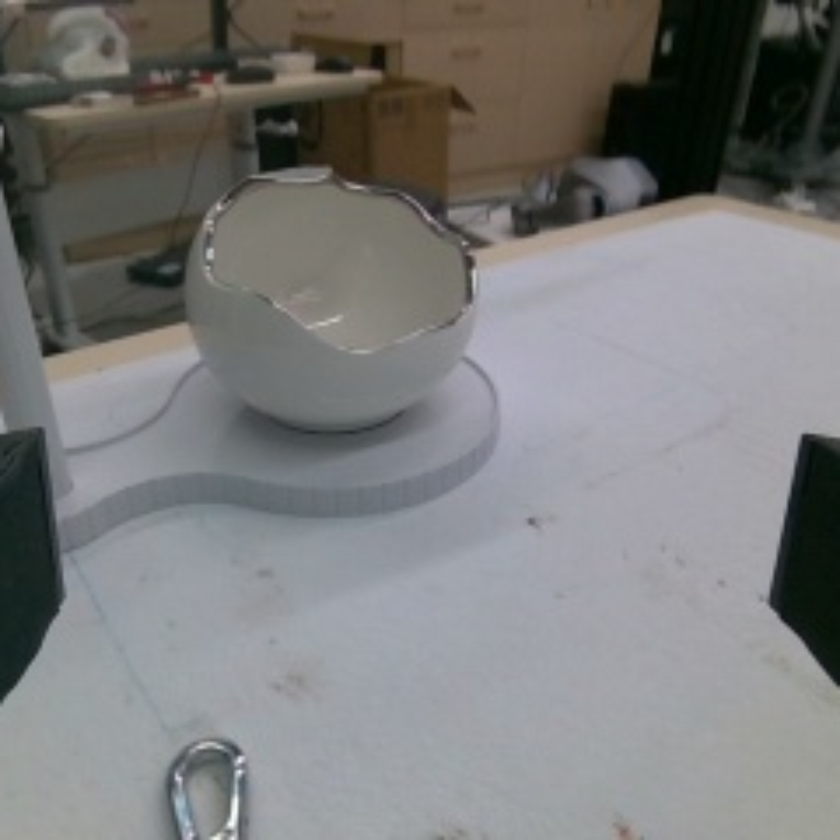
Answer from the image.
> Once the photo is flipped left to right, which side of the frame holds the carabiner, right or left?
Options: left | right
right
> In the picture, is moving to the carabiner from the centre a move towards or away from the left edge?
Options: away from | towards
towards
